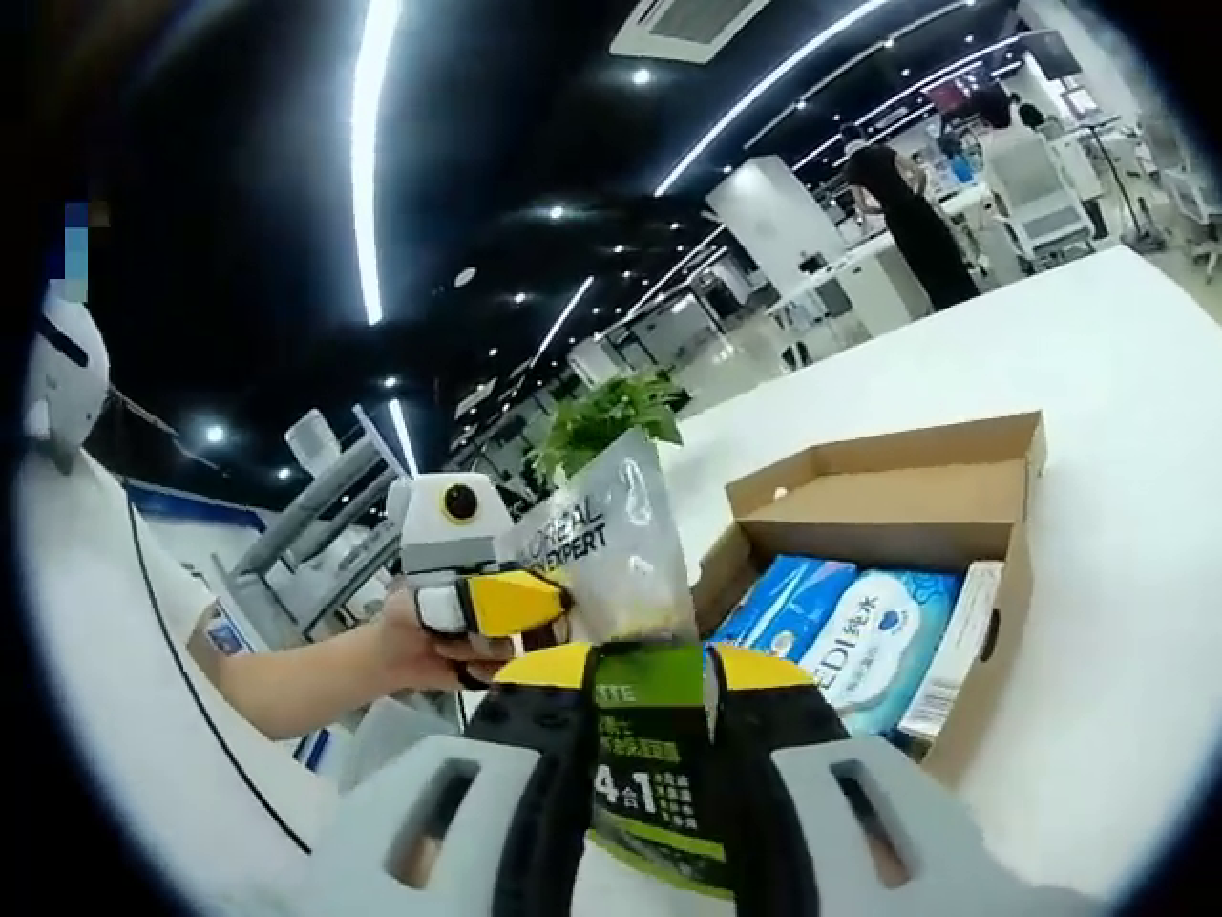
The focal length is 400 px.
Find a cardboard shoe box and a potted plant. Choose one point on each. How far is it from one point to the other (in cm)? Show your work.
Cardboard shoe box: pixel (930, 497), depth ~ 27.7 cm
Potted plant: pixel (625, 402), depth ~ 85.0 cm
Gap across the image ~ 32.6 cm
Depth gap = 85.0 - 27.7 = 57.3 cm
Straight-line distance = sqrt(gap across the image**2 + depth gap**2) = sqrt(32.6**2 + 57.3**2) = 65.9 cm
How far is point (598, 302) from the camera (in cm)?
528.4
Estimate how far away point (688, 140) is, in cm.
311.0
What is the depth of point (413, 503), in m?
0.23
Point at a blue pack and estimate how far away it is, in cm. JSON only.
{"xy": [787, 606], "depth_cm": 30.4}
